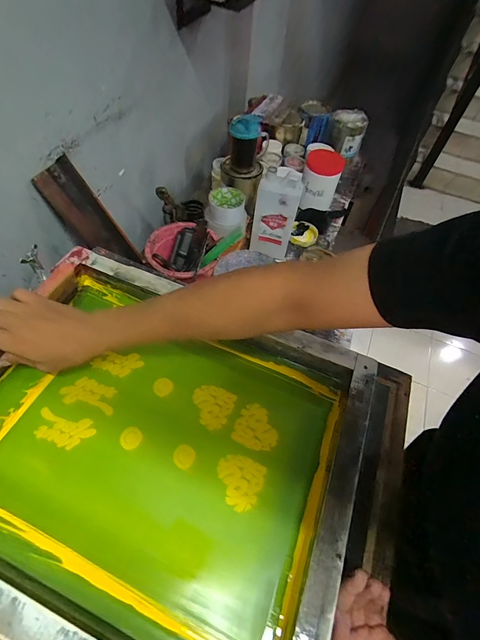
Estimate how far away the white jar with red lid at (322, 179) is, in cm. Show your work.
Edge pixels: (328, 148), (315, 210)
Real span: about 17.8 cm
Apparent span = sqrt((328 - 315)^2 + (210 - 148)^2) = 63 px
Focal length: about 320 px
Depth = focal length * real span / apparent span = 320 * 17.8 / 63 = 90.4 cm
